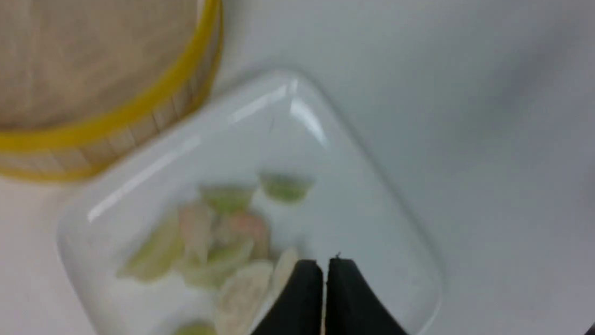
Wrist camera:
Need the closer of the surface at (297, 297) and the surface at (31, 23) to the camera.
The surface at (297, 297) is nearer.
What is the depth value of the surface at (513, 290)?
16.0 inches from the camera.
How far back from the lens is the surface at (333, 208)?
It's about 15.8 inches away.
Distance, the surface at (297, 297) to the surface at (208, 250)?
I'd say 11.3 inches.
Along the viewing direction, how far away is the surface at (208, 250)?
I'd estimate 14.6 inches.
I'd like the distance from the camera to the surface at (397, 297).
Maybe 15.3 inches.
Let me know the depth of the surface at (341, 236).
I'd say 15.6 inches.
